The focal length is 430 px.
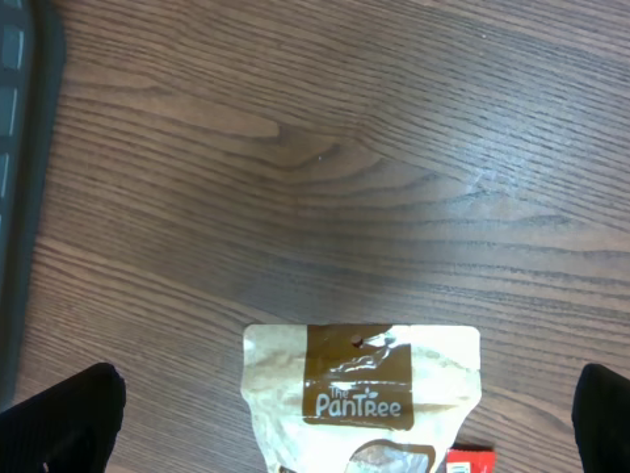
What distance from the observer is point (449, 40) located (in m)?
0.25

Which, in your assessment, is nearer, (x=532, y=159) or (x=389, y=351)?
(x=532, y=159)

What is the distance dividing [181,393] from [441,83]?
10.87 inches

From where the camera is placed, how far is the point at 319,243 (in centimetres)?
27.9

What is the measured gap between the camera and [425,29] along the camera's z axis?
9.72 inches

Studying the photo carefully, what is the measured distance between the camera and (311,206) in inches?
10.87

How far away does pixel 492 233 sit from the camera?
26.0cm

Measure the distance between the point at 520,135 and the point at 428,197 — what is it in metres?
0.07

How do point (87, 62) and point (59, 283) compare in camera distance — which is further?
point (59, 283)

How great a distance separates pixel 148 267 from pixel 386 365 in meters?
0.17

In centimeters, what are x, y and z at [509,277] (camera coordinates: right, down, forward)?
(12.4, 2.6, 26.3)

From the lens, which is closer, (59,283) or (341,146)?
(341,146)

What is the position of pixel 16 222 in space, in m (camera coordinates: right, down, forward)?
(-0.190, -0.009, 0.282)

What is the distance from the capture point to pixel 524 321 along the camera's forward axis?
266 millimetres

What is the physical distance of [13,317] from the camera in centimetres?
31.1

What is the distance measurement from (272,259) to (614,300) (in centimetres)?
22.0

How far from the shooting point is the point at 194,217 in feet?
0.95

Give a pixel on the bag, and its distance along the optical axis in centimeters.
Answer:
(361, 393), 26.9 centimeters
